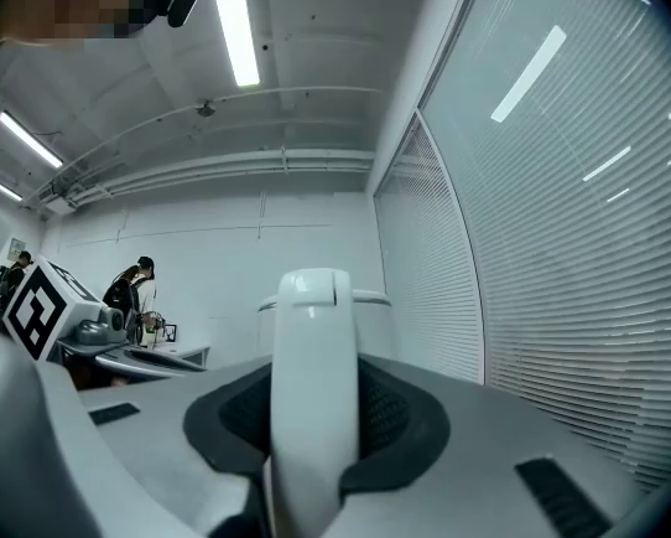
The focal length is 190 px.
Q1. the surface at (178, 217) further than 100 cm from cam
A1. Yes.

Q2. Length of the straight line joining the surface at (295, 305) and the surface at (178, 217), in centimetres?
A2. 295.9 cm.

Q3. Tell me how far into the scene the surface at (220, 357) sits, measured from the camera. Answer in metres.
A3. 1.768 m.

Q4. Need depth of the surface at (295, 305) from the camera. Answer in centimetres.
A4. 8.4 cm.

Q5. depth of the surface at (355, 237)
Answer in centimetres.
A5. 219.8 cm.

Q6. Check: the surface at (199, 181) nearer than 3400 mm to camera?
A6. Yes.

